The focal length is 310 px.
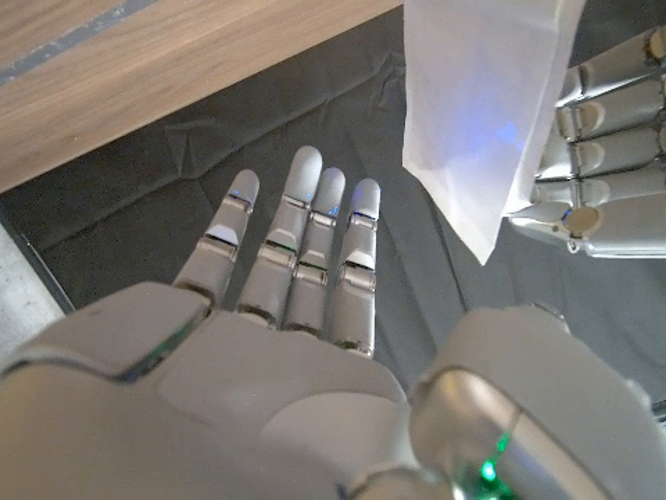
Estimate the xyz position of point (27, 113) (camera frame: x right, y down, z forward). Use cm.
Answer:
(-35.2, -14.5, 35.4)

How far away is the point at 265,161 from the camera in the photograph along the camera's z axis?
0.56m

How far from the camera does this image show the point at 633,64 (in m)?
0.16

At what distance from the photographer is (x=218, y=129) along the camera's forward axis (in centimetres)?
54.4

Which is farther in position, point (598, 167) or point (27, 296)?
point (27, 296)

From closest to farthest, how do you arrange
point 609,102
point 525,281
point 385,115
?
point 609,102 → point 385,115 → point 525,281

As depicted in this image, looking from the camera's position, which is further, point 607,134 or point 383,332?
point 383,332

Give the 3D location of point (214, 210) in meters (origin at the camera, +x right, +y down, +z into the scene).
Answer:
(-0.225, -0.068, 0.581)

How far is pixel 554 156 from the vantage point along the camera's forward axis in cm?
16.0

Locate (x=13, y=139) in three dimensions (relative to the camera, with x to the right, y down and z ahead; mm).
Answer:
(-410, -130, 393)

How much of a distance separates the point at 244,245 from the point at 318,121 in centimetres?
25.0

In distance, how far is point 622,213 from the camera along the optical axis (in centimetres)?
12.5

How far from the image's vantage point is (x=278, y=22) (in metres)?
0.39

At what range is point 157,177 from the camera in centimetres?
57.0

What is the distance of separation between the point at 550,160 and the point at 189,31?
362 mm

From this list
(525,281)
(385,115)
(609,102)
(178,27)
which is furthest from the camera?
(525,281)

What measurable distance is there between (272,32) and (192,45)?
0.11 m

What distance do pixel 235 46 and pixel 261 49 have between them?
0.05 metres

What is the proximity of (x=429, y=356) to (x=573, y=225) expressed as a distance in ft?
1.80

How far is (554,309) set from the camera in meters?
0.60

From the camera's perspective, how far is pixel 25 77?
29.6 centimetres

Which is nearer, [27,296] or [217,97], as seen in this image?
[217,97]

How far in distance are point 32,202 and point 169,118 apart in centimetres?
32.6
